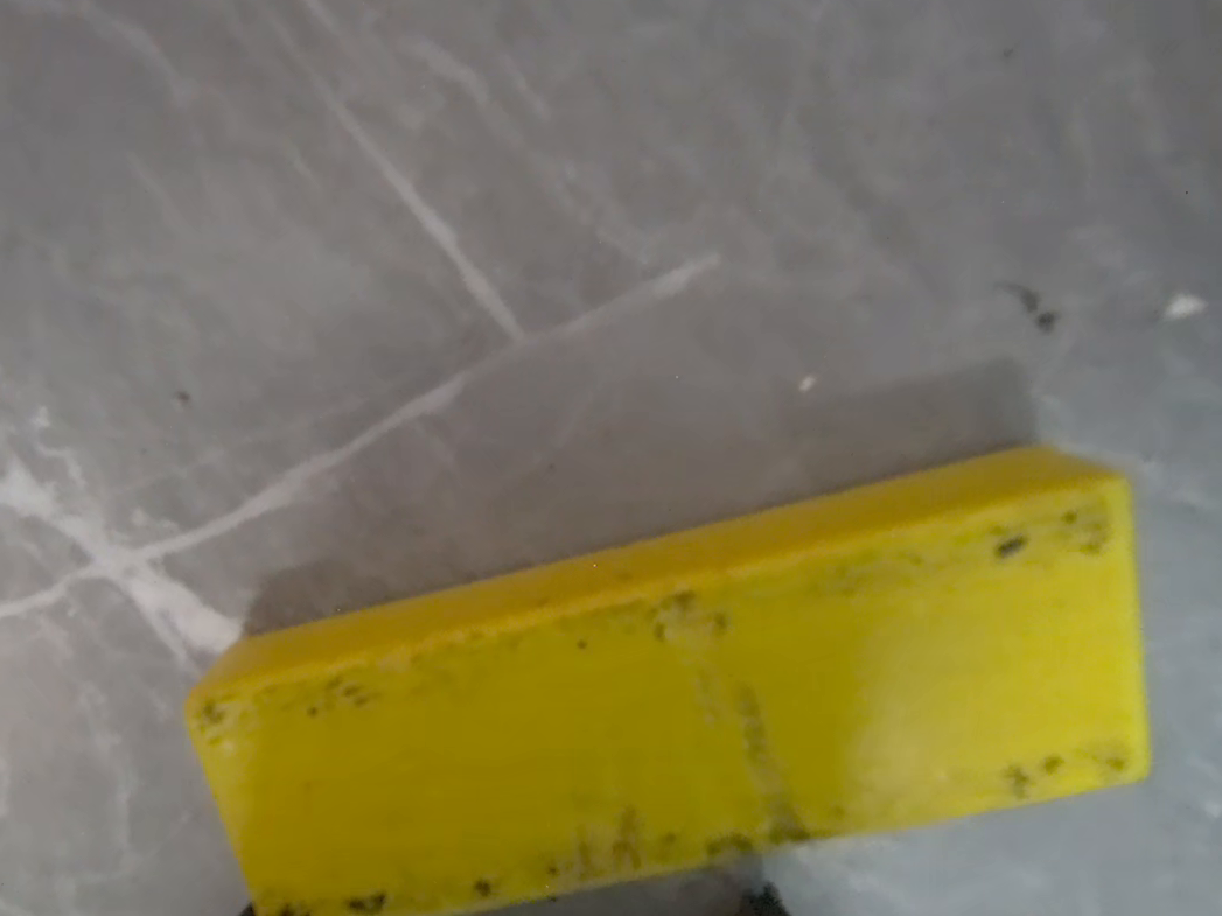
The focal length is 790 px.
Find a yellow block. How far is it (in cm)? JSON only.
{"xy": [867, 657], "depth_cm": 7.2}
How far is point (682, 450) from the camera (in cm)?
8.5
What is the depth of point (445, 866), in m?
0.079
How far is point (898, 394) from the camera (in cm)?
8.2
